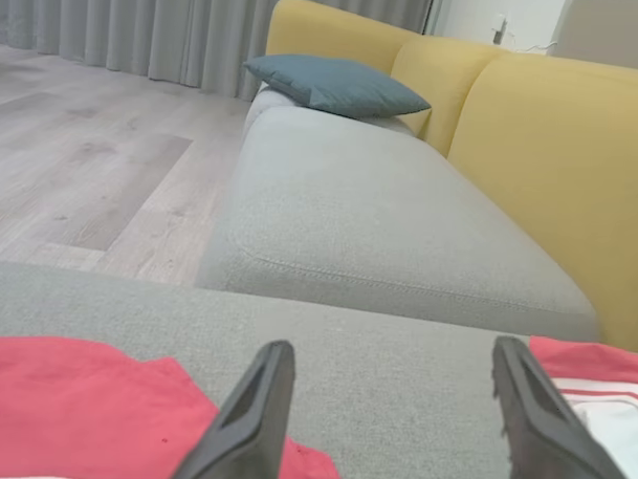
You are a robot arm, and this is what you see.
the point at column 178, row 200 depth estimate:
5 ft
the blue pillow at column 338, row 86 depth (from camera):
6 ft
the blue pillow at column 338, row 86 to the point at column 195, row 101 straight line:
6 ft
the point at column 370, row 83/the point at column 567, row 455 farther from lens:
The point at column 370, row 83
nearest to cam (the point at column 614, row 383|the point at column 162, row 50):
The point at column 614, row 383
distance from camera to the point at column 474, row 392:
1 ft
